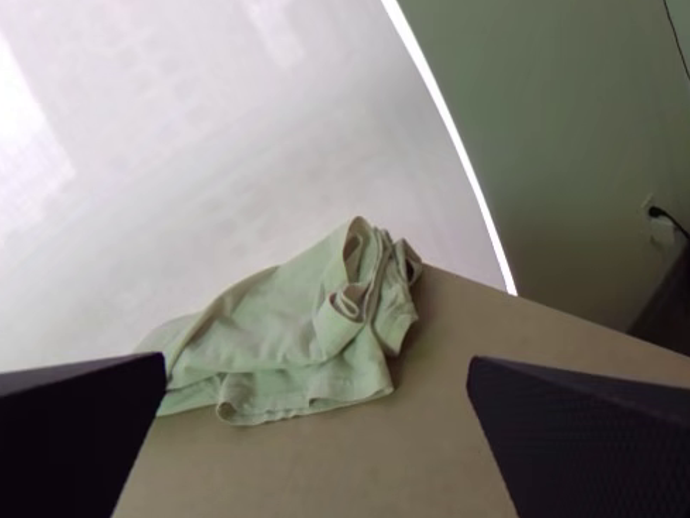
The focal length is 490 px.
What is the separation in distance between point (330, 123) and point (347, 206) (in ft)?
0.39

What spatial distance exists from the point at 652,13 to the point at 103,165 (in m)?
1.32

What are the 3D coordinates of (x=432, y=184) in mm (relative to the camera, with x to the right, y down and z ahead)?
(136, -115, 738)

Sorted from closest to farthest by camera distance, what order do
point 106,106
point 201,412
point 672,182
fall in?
1. point 201,412
2. point 106,106
3. point 672,182

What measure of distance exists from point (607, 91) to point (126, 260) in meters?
0.99

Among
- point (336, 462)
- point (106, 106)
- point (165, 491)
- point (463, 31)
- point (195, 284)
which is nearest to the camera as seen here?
point (336, 462)

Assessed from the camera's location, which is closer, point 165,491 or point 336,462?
point 336,462

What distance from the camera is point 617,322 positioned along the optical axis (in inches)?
42.41

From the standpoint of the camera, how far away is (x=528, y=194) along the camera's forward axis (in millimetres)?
837

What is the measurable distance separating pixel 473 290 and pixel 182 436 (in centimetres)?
27.8

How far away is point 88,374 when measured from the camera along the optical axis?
72 mm

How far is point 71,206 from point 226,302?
9.65 inches

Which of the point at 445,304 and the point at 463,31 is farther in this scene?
the point at 463,31

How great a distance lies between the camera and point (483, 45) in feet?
2.41

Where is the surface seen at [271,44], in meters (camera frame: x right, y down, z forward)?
(-0.094, -0.281, 0.587)

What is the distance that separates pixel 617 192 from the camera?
97.9 cm

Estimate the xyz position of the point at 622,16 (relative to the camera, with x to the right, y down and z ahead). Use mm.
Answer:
(670, -566, 909)

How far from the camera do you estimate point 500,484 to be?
0.727ft

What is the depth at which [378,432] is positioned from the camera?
0.30m

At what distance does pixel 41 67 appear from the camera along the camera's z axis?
1.515 feet

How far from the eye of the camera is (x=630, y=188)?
1005 millimetres

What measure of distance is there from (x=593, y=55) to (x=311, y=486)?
989mm

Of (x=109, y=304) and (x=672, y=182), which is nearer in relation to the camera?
(x=109, y=304)
